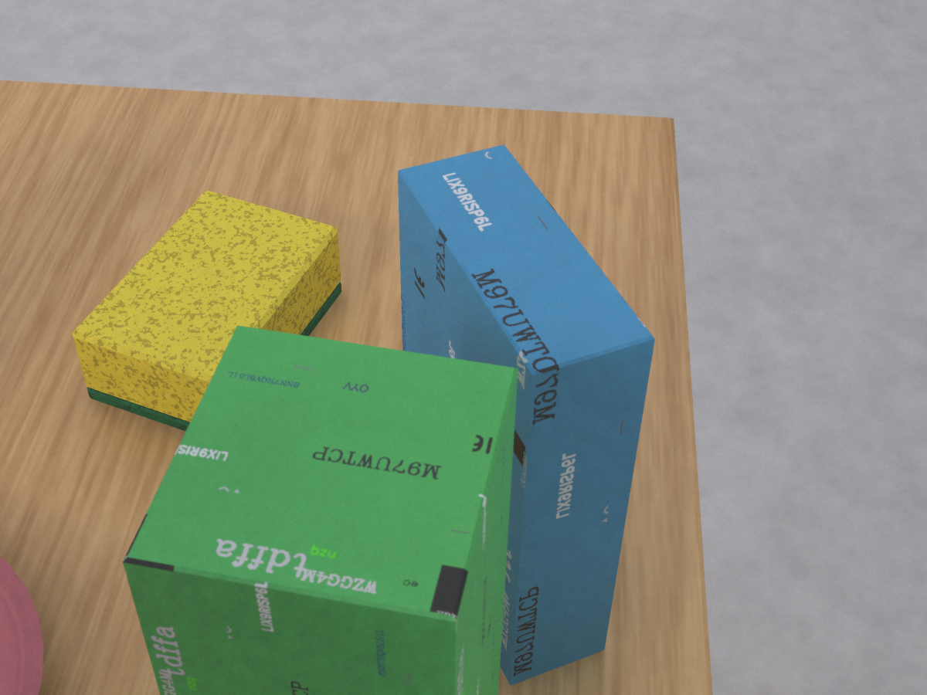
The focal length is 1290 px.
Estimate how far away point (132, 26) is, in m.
2.257
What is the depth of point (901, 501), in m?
1.511
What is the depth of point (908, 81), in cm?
216.5
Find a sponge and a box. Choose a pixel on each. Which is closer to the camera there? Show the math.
Sponge: pixel (203, 303), depth ~ 53.5 cm
Box: pixel (572, 386), depth ~ 35.3 cm
Depths: 35.3 < 53.5
Closer to the camera: box
